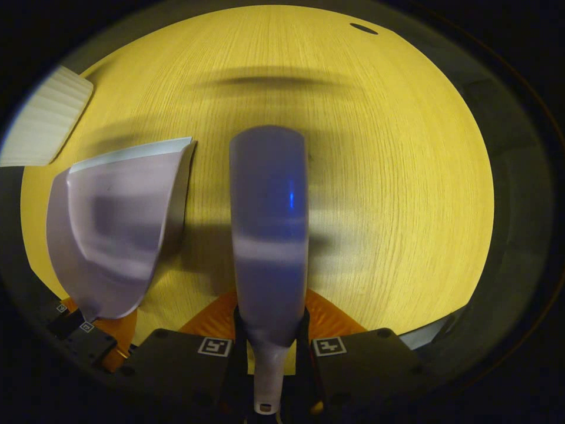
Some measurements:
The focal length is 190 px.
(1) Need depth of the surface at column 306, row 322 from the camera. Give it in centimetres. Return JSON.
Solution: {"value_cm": 8.8}
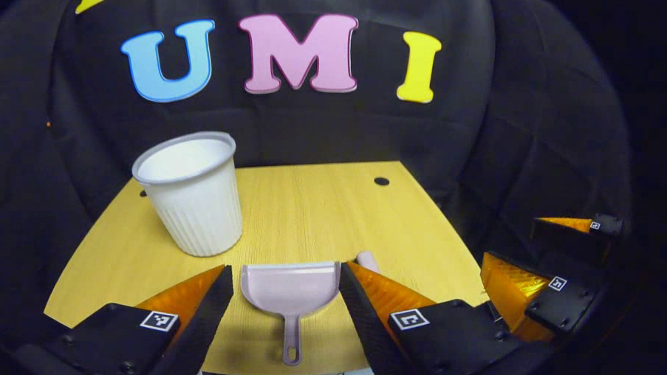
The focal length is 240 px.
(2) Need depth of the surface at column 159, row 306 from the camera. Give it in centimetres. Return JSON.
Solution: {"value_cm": 7.0}
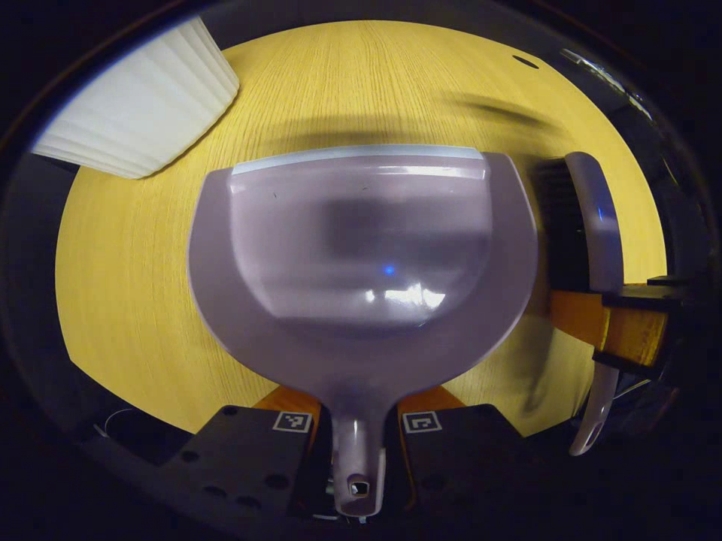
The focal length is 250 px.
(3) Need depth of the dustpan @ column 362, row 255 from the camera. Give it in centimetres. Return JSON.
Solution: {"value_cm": 16.2}
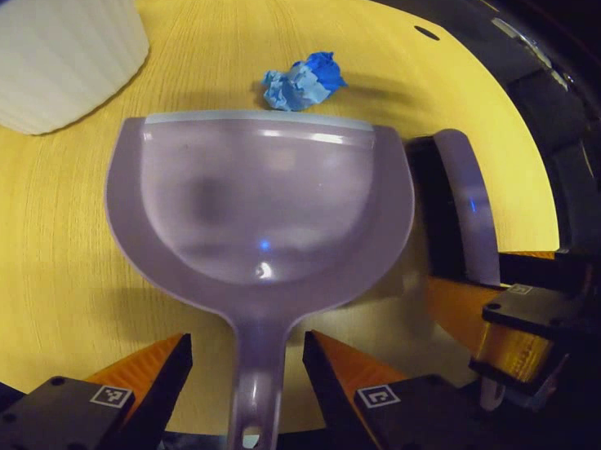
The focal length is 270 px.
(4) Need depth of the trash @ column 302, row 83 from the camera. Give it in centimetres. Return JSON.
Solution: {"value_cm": 17.7}
